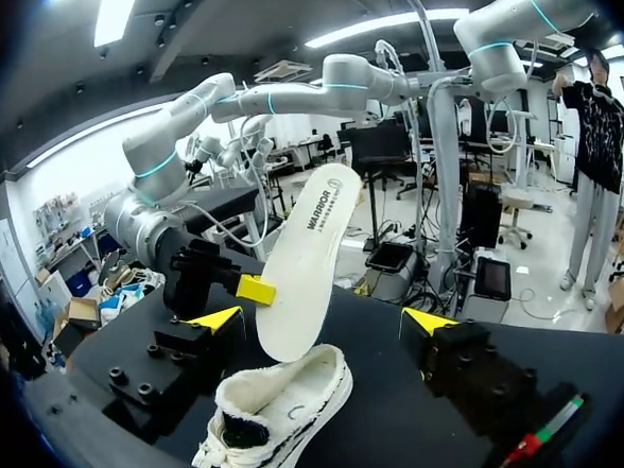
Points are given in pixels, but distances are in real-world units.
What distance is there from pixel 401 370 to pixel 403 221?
2.208 meters

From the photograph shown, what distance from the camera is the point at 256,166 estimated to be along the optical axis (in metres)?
1.888

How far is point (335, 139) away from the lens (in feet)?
20.536

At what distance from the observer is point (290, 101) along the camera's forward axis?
53.5 centimetres

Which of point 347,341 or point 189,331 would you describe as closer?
point 189,331

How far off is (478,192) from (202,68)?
5.193 m

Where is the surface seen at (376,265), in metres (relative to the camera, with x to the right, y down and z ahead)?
(0.329, 0.165, 1.116)

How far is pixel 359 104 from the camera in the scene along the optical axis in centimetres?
50.6

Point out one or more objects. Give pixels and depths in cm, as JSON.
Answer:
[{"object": "shoe", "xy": [279, 412], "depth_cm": 21.3}, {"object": "white insole", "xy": [306, 258], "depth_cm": 24.3}]

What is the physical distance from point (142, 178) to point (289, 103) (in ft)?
1.394

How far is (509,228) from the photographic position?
150.5cm

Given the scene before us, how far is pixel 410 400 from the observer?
0.645 ft

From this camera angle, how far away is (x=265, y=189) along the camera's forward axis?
195.7 centimetres

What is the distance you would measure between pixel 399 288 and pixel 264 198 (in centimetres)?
134.9

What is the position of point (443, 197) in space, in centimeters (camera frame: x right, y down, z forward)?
(57.3, -15.9, 85.8)

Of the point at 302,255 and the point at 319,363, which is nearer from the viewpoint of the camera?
the point at 302,255

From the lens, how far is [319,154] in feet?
20.223

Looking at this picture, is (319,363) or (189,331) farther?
(319,363)
